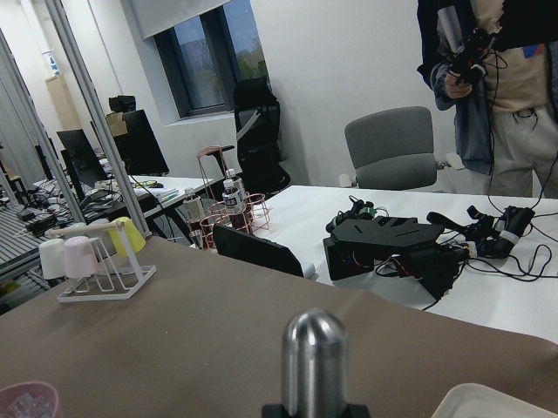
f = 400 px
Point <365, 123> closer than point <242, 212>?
No.
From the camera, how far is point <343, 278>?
1.01m.
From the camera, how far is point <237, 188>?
1.32m.
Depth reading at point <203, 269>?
1.02m.
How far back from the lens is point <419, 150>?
2.09m.
